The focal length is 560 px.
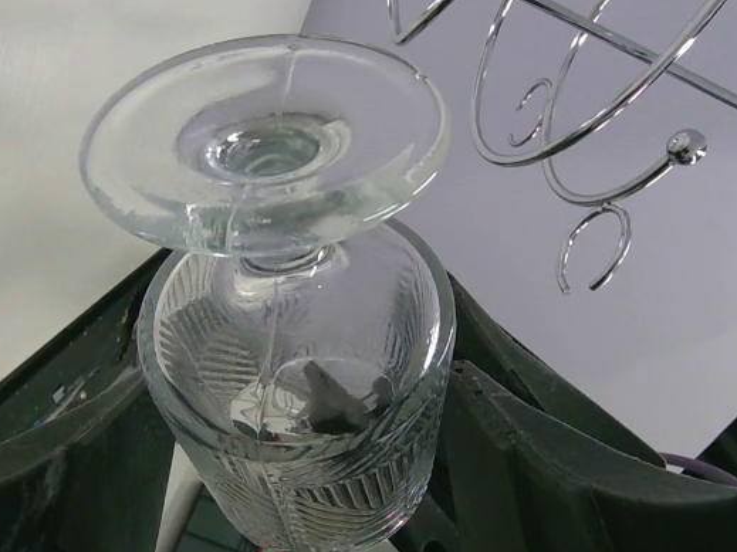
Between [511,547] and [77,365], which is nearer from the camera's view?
[511,547]

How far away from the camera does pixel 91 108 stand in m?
0.289

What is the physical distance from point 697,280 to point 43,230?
897 mm

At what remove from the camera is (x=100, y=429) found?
0.089 meters

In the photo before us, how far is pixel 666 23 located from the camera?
30.98 inches

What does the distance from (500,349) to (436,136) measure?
116 millimetres

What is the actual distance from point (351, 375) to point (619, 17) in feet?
2.791

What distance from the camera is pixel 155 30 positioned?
0.326 meters

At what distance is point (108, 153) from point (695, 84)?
0.278 m

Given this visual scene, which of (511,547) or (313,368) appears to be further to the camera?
(313,368)

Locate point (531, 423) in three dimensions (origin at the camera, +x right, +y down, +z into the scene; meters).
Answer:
(0.028, 0.025, 0.094)

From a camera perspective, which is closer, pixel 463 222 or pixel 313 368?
pixel 313 368

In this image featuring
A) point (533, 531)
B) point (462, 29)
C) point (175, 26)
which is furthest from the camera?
point (462, 29)

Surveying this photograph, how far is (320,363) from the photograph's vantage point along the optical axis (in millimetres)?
111

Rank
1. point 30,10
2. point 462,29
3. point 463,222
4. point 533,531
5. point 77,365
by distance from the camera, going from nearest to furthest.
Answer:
1. point 533,531
2. point 30,10
3. point 77,365
4. point 462,29
5. point 463,222

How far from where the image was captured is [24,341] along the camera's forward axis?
1.080 feet

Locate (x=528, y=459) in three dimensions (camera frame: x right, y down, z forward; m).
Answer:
(0.023, 0.026, 0.079)

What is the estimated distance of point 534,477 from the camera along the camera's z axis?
0.075 metres

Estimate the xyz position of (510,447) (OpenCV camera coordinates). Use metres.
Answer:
(0.022, 0.027, 0.086)

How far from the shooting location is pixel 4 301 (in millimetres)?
284

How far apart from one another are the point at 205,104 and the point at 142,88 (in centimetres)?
1.4

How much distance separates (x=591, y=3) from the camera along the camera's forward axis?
2.589 ft

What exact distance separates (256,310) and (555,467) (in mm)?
66
